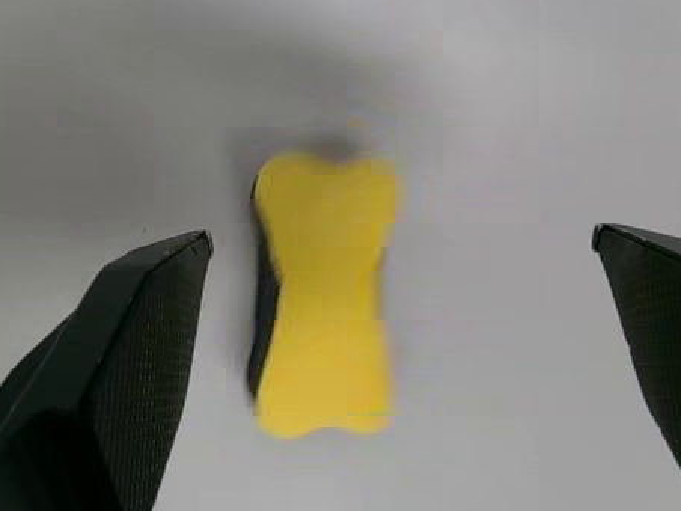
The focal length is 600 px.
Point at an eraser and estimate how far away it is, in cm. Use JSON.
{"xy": [320, 291], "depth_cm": 15.9}
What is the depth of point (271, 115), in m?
0.173
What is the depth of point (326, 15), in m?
0.175
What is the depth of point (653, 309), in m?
0.086
